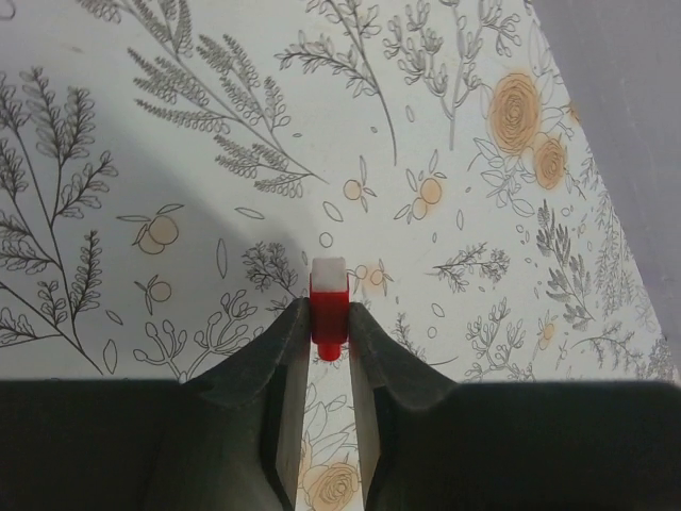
Estimate how far from the lens point column 452, row 76 is.
A) 2.2 cm
B) 4.5 cm
C) 18.2 cm
D) 9.1 cm
C

distance from camera to point column 680, row 130?
A) 21.8 cm
B) 45.6 cm
C) 95.5 cm
A

How far away from the viewer does point column 628, row 82 sit?
A) 12.8 cm
B) 4.6 cm
C) 7.7 cm
D) 21.4 cm
D

Is point column 111, row 350 further away from the camera than point column 363, row 197?
A) No
B) Yes
A

Let me know the depth of point column 71, row 110.
A) 5.7 cm
B) 11.6 cm
B

Measure how far point column 363, row 197 and point column 111, row 350 are from each other.
A) 22.1 cm
B) 5.2 cm
C) 10.7 cm
C

Tell me how far into the scene point column 54, row 19 sits, measured from the camera.
A) 4.1 cm
B) 2.4 cm
C) 11.1 cm
D) 6.7 cm
C

